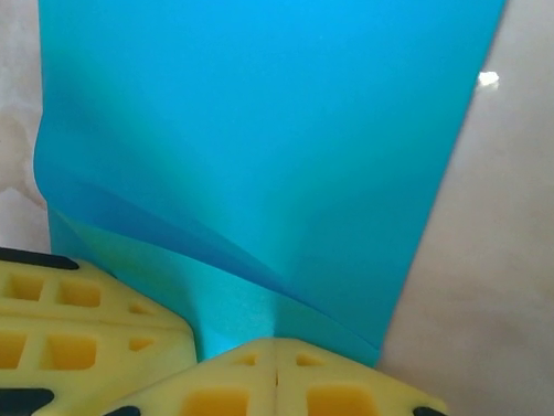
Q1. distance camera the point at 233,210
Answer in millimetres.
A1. about 88 mm

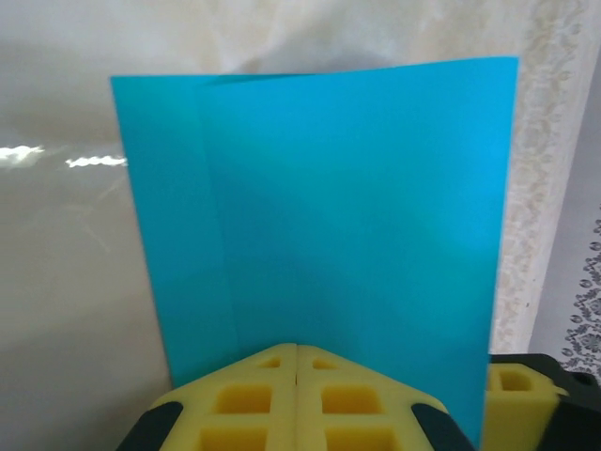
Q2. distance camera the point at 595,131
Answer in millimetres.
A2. about 456 mm

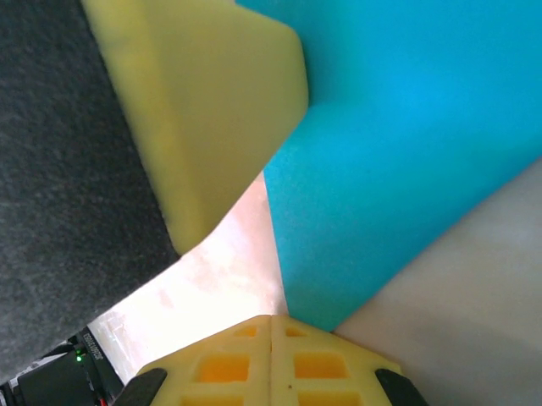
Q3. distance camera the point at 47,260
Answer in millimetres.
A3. about 33 mm

